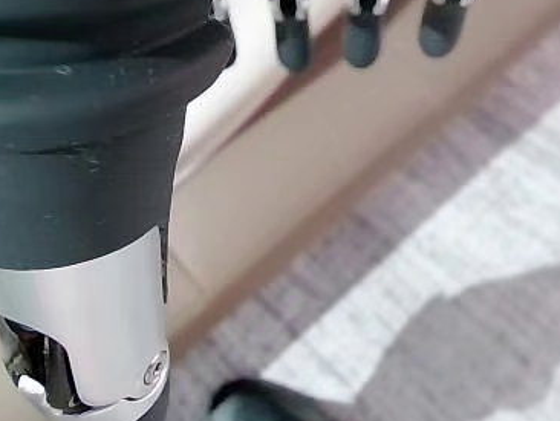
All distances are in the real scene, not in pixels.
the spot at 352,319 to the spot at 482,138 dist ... 28 cm
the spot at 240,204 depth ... 34 cm
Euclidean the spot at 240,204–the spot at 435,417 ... 33 cm
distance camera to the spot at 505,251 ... 55 cm
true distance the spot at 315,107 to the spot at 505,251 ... 33 cm
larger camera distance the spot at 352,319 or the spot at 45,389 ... the spot at 352,319
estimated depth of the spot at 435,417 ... 50 cm
